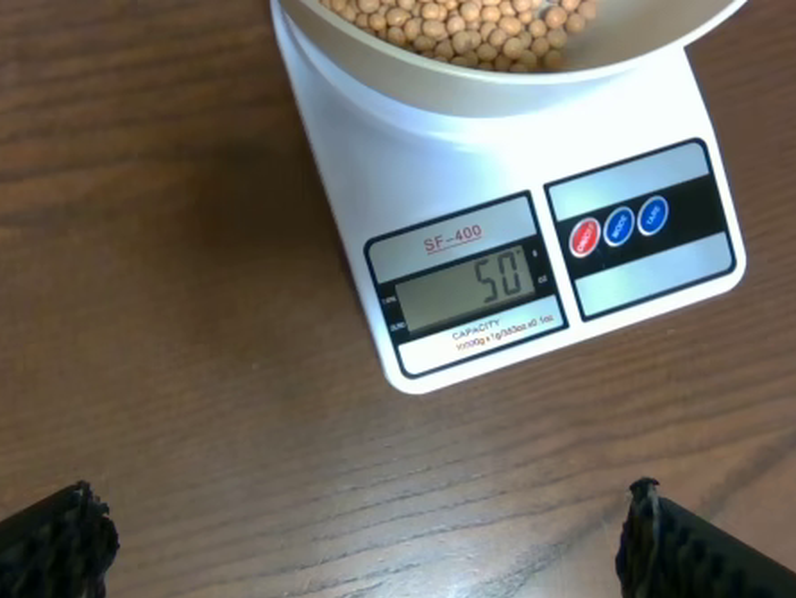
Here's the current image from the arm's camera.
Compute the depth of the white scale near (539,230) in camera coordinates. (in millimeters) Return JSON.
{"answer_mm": 222}
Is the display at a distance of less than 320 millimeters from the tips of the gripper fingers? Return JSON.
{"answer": true}
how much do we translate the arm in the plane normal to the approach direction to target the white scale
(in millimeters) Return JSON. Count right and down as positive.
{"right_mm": 65, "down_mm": -6}
